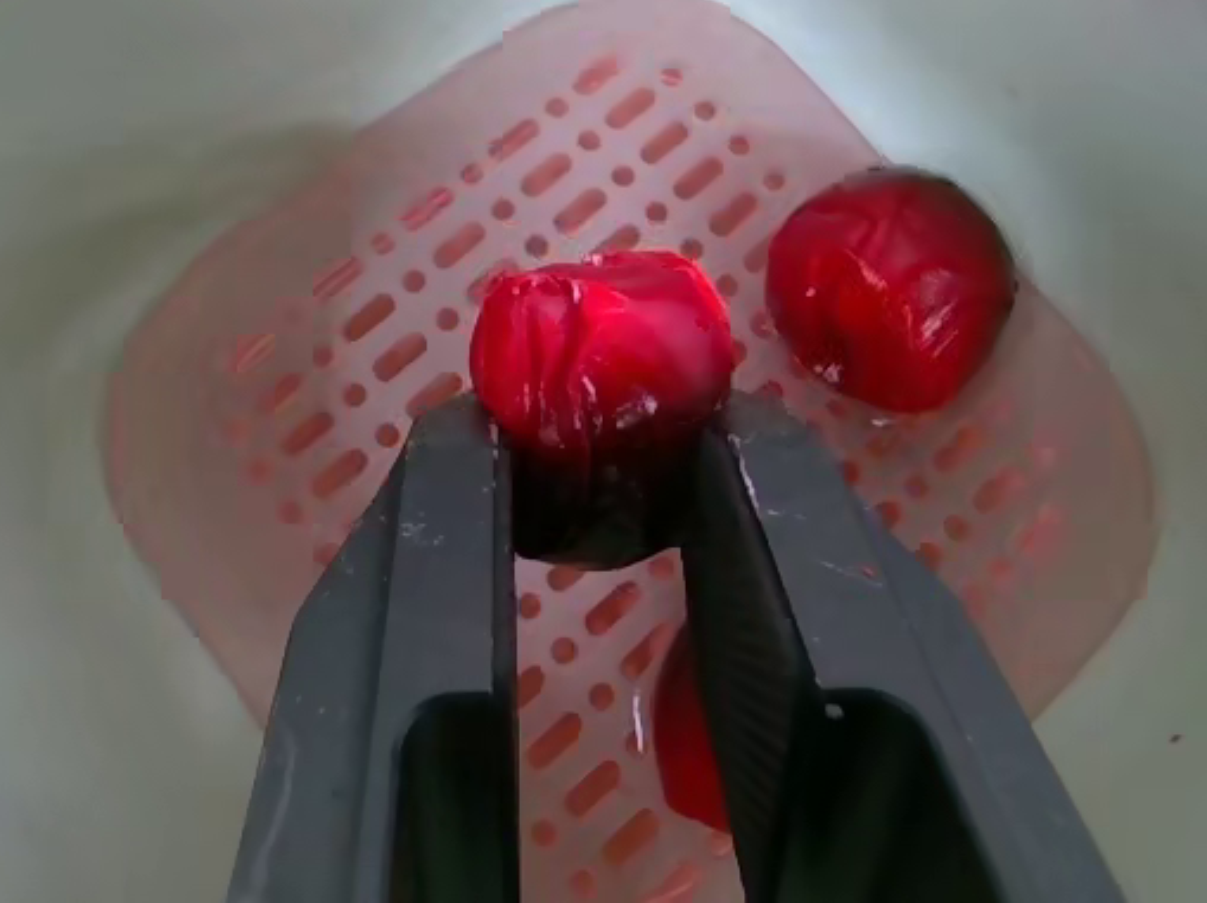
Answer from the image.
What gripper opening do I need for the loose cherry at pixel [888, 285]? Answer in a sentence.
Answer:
It measures about 3.1 cm.
